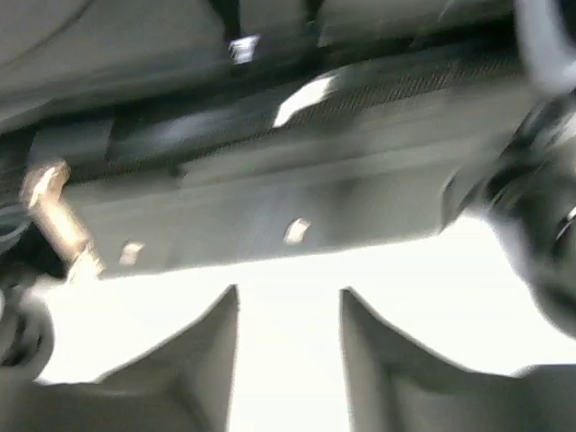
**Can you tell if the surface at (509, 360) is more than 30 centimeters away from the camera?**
No.

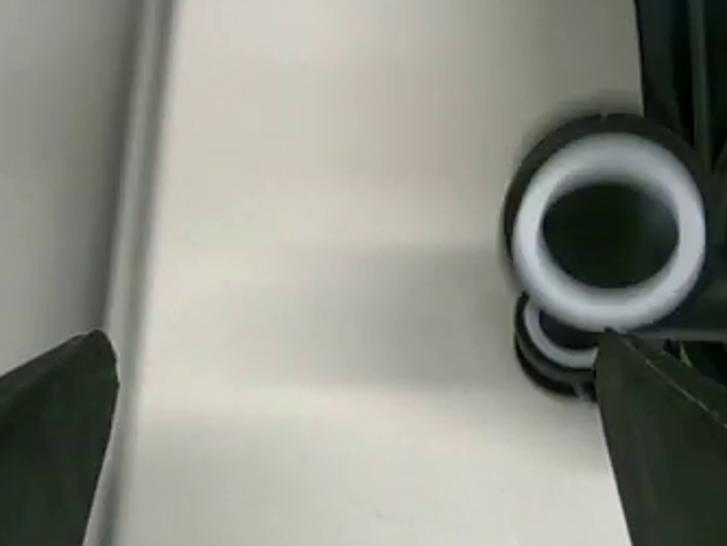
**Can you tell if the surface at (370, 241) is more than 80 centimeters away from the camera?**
No.

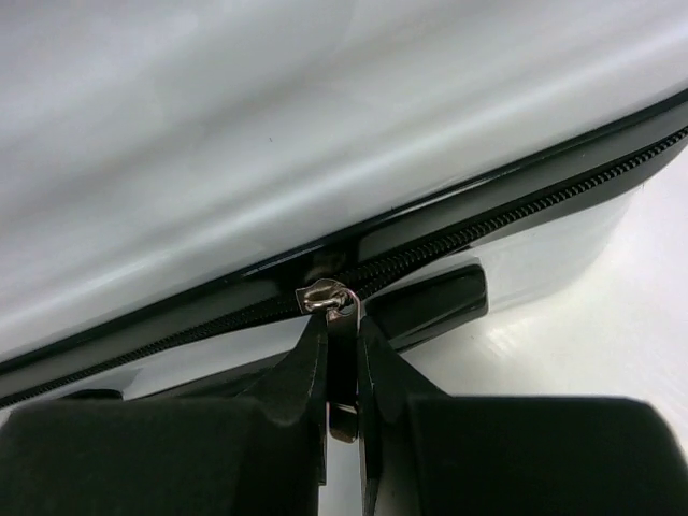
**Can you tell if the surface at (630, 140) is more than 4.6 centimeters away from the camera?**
Yes.

